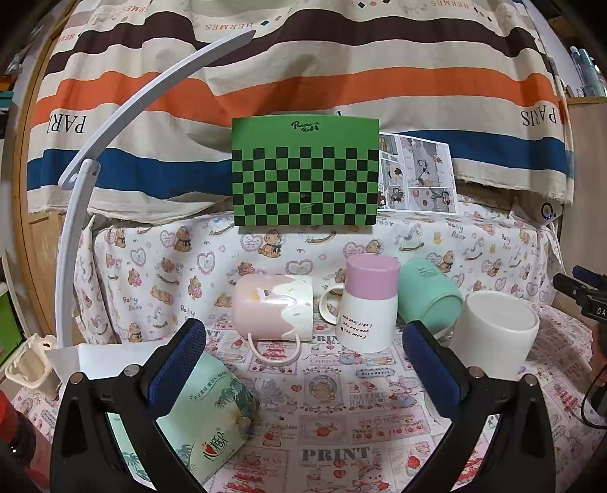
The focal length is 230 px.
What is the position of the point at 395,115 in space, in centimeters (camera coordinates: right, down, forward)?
(18.2, -27.0, 37.3)

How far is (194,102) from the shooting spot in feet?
0.891

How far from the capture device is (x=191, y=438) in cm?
10.9

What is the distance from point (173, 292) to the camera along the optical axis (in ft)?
1.073

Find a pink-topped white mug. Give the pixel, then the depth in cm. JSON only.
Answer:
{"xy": [368, 303], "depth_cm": 25.0}

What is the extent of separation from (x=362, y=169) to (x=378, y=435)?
0.279 meters

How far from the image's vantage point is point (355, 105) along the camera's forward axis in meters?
0.377

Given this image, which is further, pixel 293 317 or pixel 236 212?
pixel 236 212

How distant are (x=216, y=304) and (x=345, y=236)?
203 mm

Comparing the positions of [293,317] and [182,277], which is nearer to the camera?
[293,317]

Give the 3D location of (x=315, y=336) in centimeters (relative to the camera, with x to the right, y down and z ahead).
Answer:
(1.7, 11.1, 30.0)

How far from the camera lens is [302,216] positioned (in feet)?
0.910

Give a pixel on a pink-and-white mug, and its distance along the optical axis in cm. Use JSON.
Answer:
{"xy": [271, 311], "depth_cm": 25.2}

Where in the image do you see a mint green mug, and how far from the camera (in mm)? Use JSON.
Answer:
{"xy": [429, 296], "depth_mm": 249}

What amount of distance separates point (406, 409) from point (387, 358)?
0.261 ft

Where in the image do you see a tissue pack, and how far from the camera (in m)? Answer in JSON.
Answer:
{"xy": [207, 413], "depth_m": 0.134}

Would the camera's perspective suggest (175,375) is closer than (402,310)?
Yes

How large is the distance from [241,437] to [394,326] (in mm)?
216

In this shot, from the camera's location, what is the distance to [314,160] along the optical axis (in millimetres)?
254

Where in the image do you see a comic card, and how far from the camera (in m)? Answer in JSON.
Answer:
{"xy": [417, 176], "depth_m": 0.392}

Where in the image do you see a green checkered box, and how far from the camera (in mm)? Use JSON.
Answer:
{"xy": [305, 172], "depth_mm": 259}

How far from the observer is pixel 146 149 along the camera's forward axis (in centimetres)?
27.2

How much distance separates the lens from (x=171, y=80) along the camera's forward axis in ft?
0.452
